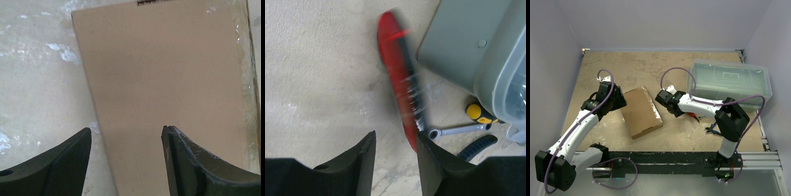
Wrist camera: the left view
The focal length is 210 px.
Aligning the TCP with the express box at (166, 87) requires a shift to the right.
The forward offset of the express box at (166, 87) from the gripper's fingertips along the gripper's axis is 7cm.
